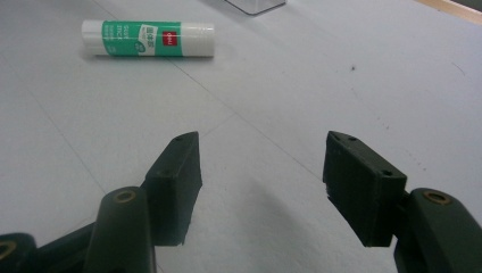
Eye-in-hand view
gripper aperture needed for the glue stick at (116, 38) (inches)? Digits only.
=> 1
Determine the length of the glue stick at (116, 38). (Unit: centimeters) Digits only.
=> 9
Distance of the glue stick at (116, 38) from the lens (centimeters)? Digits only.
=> 18
